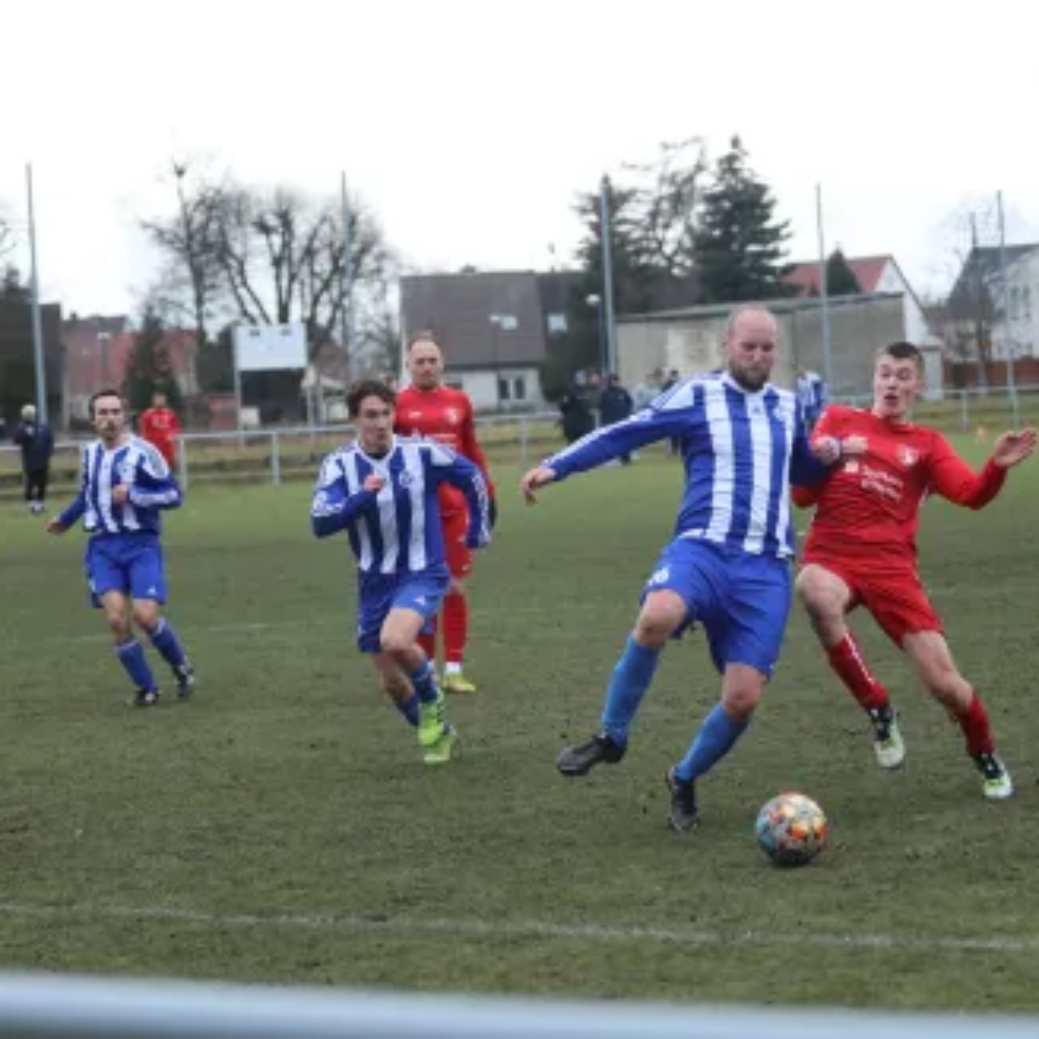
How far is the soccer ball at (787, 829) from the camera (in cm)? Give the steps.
Edges: (754, 829), (829, 829)
True span ≈ 26.0 cm
Span in the image = 829 - 754 = 75 px
Focal length ≈ 2390 px
Depth = focal length · true span / span in the image = 2390 · 26.0 / 75 = 828.5 cm
